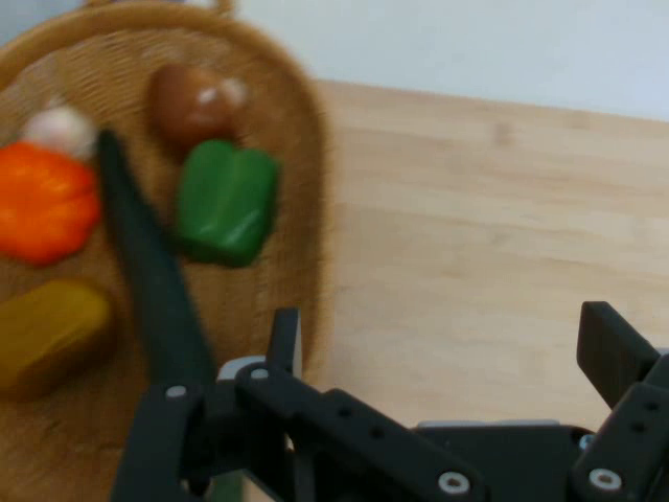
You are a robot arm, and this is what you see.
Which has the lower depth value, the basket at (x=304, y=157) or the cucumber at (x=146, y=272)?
The cucumber

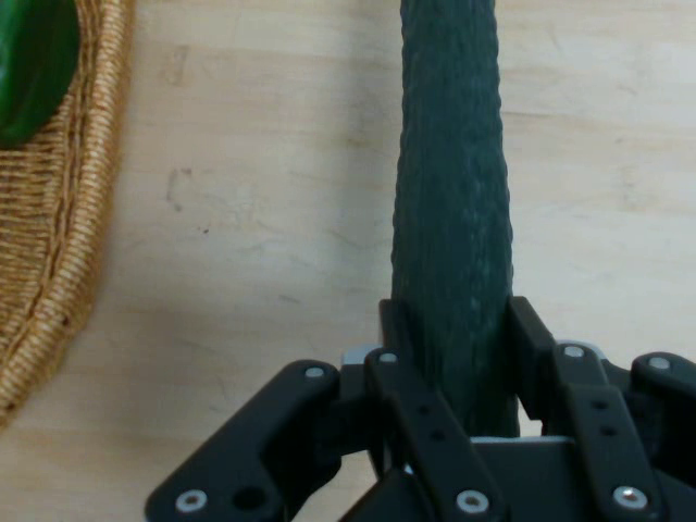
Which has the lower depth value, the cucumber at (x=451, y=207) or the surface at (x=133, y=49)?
The cucumber at (x=451, y=207)

